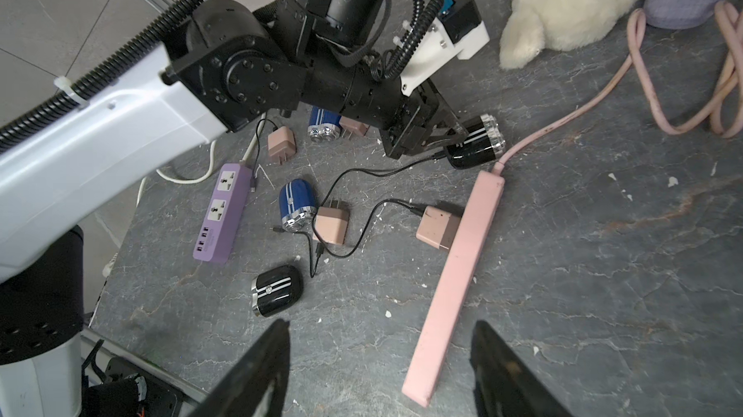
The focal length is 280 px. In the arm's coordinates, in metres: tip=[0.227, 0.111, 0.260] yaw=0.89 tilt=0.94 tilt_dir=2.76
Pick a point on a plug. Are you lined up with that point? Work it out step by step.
Plug: pixel (437, 228)
Going straight down, the gripper lands at: (469, 314)
Error right in the image ≈ -0.023 m
Error up in the image ≈ 0.084 m
Image right, in the arm's axes = (cos(yaw), sin(yaw)) = (cos(0.89), sin(0.89)) = (0.629, 0.777)
Image up, in the arm's axes = (-sin(yaw), cos(yaw)) = (-0.777, 0.629)
Move = error right · image right + error up · image up = -0.023 · (0.629, 0.777) + 0.084 · (-0.777, 0.629) = (-0.080, 0.035) m
Target = tip + move = (0.227, 0.111) + (-0.080, 0.035) = (0.147, 0.146) m
Length of the move = √((-0.080)² + 0.035²) = 0.087 m
Lined up (within 0.02 m)? 0.087 ≥ 0.02, so no
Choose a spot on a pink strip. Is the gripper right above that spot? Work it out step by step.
Pink strip: pixel (487, 190)
Going straight down, the gripper lands at: (469, 314)
Error right in the image ≈ 0.037 m
Error up in the image ≈ 0.115 m
Image right, in the arm's axes = (cos(yaw), sin(yaw)) = (cos(0.89), sin(0.89)) = (0.629, 0.777)
Image up, in the arm's axes = (-sin(yaw), cos(yaw)) = (-0.777, 0.629)
Move = error right · image right + error up · image up = 0.037 · (0.629, 0.777) + 0.115 · (-0.777, 0.629) = (-0.066, 0.101) m
Target = tip + move = (0.227, 0.111) + (-0.066, 0.101) = (0.161, 0.212) m
Length of the move = √((-0.066)² + 0.101²) = 0.121 m
Lined up (within 0.02 m)? 0.121 ≥ 0.02, so no
